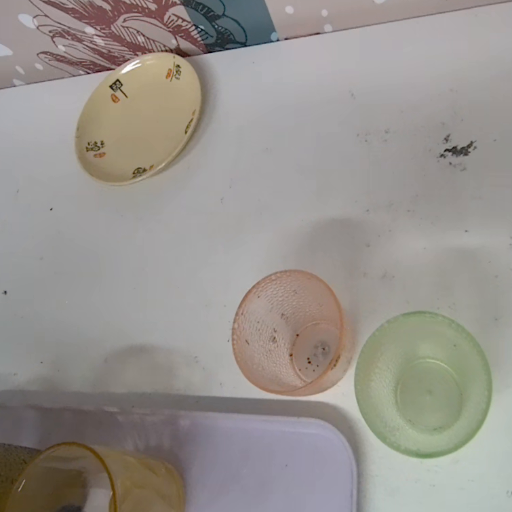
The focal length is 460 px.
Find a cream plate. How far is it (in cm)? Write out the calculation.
Location: (137, 121)
Endpoints: (94, 176), (185, 59)
Size in pixels = √((185 - 94)² + (176 - 59)²) = 148 px
Real size ≈ 15.0 cm
Distance from the camera = focal length × real size / size in pixels = 460 × 15.0 / 148 = 46.6 cm
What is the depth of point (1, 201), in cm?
52.0
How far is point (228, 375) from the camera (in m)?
0.370
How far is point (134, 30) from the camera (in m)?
0.509
